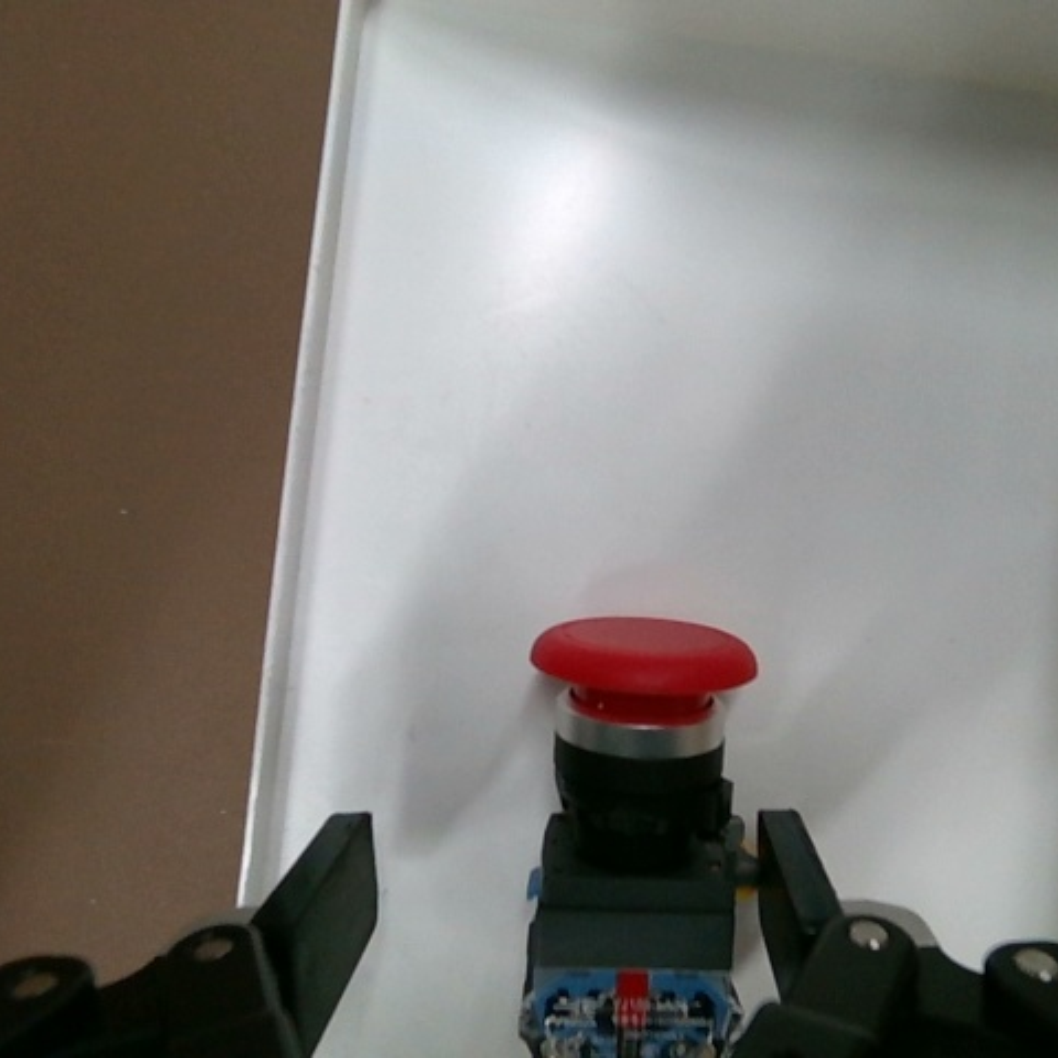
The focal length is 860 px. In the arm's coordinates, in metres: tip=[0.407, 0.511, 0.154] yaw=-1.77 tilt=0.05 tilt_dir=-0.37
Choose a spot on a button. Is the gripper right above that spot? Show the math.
Button: pixel (640, 836)
Going straight down, the gripper lands at: (563, 842)
Error right in the picture ~ 0.014 m
Error up in the picture ~ 0.012 m
Picture right, in the arm's axes = (cos(yaw), sin(yaw)) = (cos(-1.77), sin(-1.77)) = (-0.198, -0.980)
Picture up, in the arm's axes = (-sin(yaw), cos(yaw)) = (0.980, -0.198)
Move = error right * picture right + error up * picture up = 0.014 * (-0.198, -0.980) + 0.012 * (0.980, -0.198) = (0.009, -0.016) m
New position = tip + move = (0.407, 0.511) + (0.009, -0.016) = (0.416, 0.495) m
Distance to move = sqrt(0.009**2 + (-0.016)**2) = 0.018 m
Lined up (within 0.02 m)? 0.018 < 0.02, so yes
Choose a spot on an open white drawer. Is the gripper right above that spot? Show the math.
Open white drawer: pixel (836, 400)
Going straight down, the gripper lands at: (563, 842)
Error right in the picture ~ 0.054 m
Error up in the picture ~ 0.084 m
Picture right, in the arm's axes = (cos(yaw), sin(yaw)) = (cos(-1.77), sin(-1.77)) = (-0.198, -0.980)
Picture up, in the arm's axes = (-sin(yaw), cos(yaw)) = (0.980, -0.198)
Move = error right * picture right + error up * picture up = 0.054 * (-0.198, -0.980) + 0.084 * (0.980, -0.198) = (0.072, -0.070) m
New position = tip + move = (0.407, 0.511) + (0.072, -0.070) = (0.479, 0.441) m
Distance to move = sqrt(0.072**2 + (-0.070)**2) = 0.100 m
Lined up (within 0.02 m)? 0.100 >= 0.02, so no
